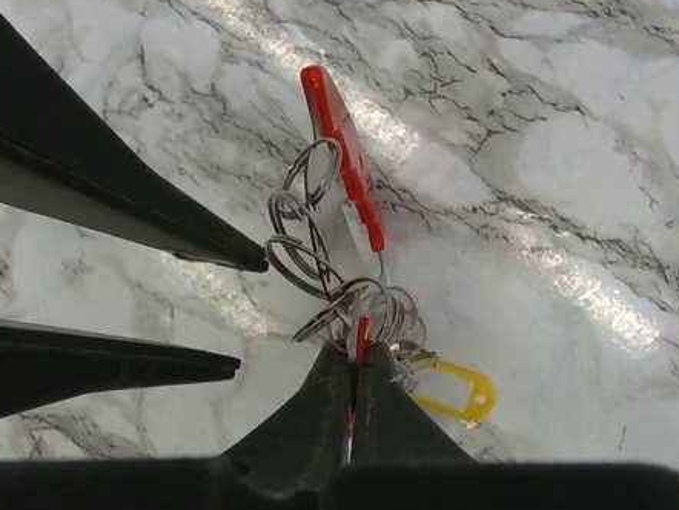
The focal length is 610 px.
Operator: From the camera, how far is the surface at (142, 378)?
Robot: around 0.108 m
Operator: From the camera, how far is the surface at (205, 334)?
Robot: around 0.297 m
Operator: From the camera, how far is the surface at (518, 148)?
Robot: around 0.268 m
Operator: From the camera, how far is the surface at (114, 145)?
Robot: around 0.099 m
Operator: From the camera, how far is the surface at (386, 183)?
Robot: around 0.279 m
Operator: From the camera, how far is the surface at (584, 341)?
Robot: around 0.265 m
